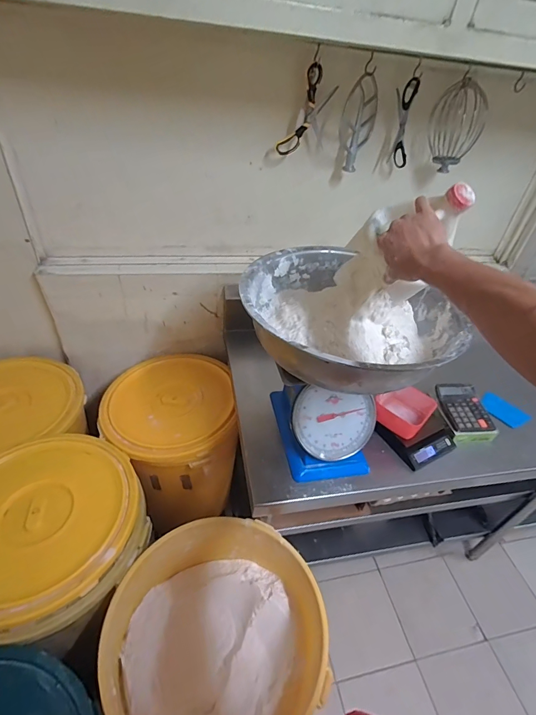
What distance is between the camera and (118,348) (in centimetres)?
126.4

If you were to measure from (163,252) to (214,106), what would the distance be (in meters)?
0.416

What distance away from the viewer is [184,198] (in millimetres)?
1055

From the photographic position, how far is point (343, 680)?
45.92 inches

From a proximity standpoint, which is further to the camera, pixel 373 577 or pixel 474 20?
pixel 373 577

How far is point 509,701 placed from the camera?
118.0 cm

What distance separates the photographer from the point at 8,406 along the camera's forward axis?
107.6cm

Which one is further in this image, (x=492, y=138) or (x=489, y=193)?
(x=489, y=193)

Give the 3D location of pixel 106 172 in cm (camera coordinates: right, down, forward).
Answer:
(-42.7, -49.0, 95.7)

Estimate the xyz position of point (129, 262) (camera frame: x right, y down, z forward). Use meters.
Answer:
(-0.420, -0.287, 1.096)

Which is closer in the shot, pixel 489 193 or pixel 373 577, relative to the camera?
pixel 489 193

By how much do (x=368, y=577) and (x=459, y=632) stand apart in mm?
359

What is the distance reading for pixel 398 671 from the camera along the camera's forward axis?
47.85 inches

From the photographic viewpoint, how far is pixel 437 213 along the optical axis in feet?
1.752

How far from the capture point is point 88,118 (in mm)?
872

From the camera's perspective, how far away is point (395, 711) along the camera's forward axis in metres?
1.142

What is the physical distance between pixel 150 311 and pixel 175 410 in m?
0.336

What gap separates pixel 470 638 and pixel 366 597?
39.2 centimetres

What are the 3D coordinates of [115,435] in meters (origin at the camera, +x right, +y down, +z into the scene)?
(-0.426, 0.219, 1.016)

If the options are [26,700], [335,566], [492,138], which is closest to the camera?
[26,700]

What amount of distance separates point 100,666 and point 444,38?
52.47 inches

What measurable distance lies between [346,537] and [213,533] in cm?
68.2

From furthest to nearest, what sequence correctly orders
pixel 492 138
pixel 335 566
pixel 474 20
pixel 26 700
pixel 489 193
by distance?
pixel 335 566 → pixel 489 193 → pixel 492 138 → pixel 474 20 → pixel 26 700
